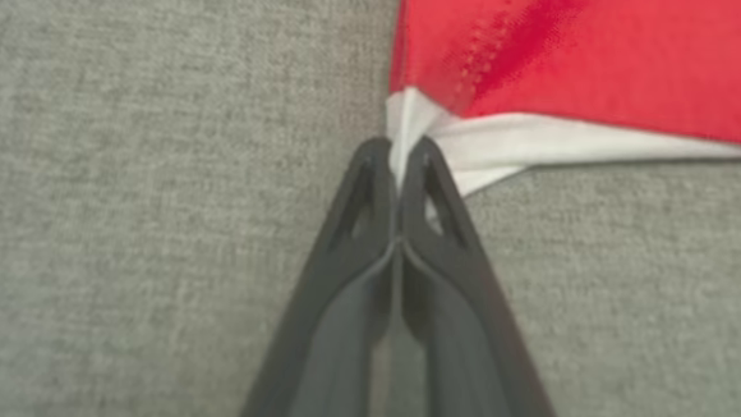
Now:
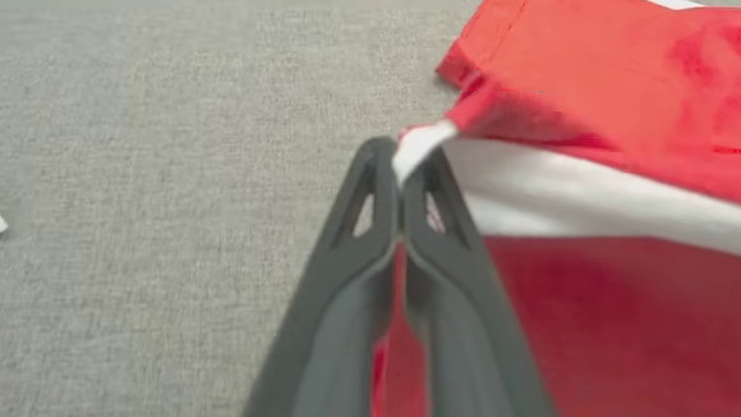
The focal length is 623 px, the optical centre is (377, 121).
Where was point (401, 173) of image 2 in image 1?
on the gripper
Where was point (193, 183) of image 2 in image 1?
out of view
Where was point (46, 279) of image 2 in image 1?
out of view
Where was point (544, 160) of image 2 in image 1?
moved
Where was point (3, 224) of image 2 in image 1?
out of view
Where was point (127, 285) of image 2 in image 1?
out of view
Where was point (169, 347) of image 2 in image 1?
out of view
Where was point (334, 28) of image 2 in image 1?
out of view
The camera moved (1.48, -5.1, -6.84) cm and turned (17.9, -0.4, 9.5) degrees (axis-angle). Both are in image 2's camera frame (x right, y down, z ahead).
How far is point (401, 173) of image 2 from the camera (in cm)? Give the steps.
Same point in image 1: it moves with the camera, so can't triangulate
Depth ≈ 9.6 cm
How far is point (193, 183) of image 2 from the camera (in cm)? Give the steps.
Same point in image 1: out of view, so can't triangulate
Depth ≈ 23.4 cm
